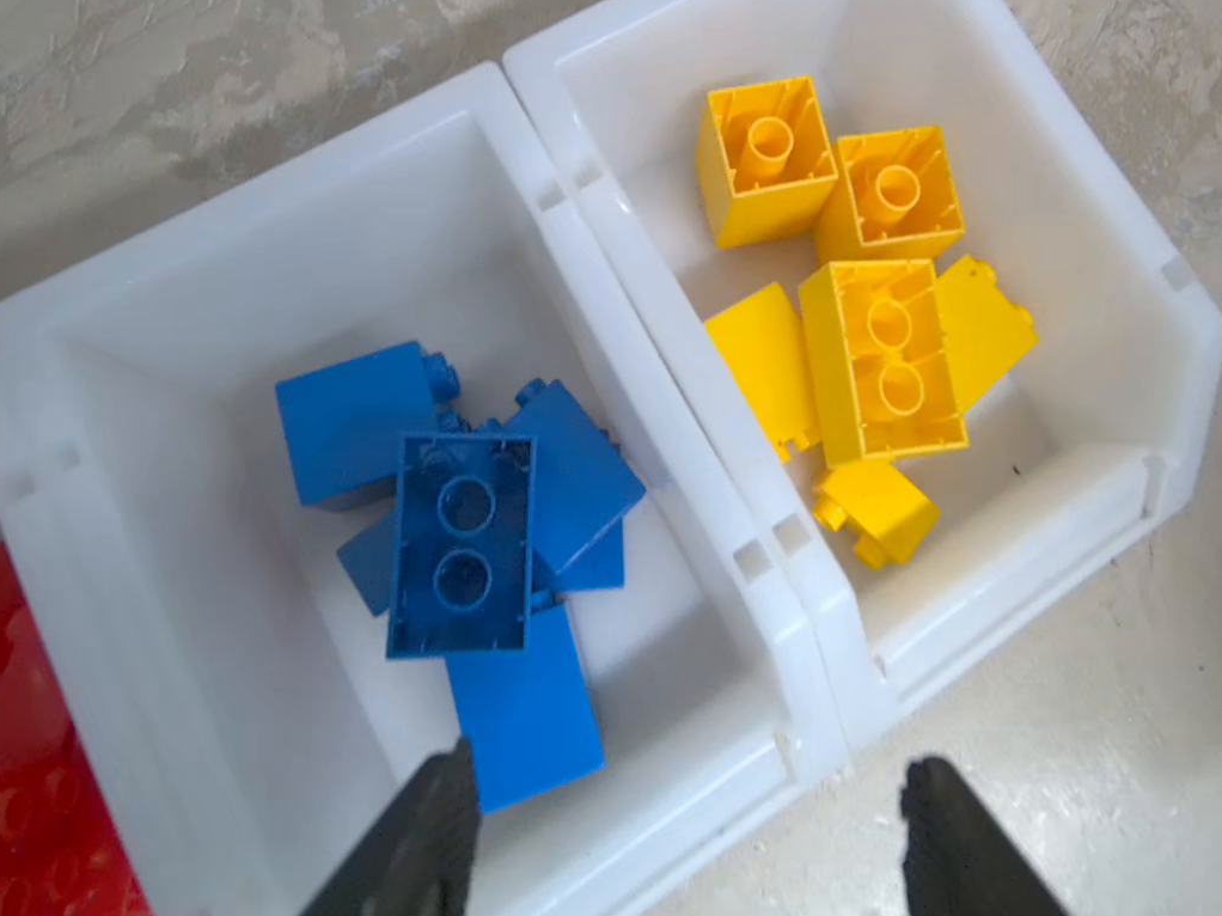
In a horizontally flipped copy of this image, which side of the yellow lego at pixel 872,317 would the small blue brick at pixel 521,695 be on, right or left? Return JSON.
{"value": "right"}
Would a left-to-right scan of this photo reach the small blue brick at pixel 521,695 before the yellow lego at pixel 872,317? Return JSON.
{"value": "yes"}
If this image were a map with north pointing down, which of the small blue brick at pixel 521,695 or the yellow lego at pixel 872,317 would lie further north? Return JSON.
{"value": "the small blue brick"}
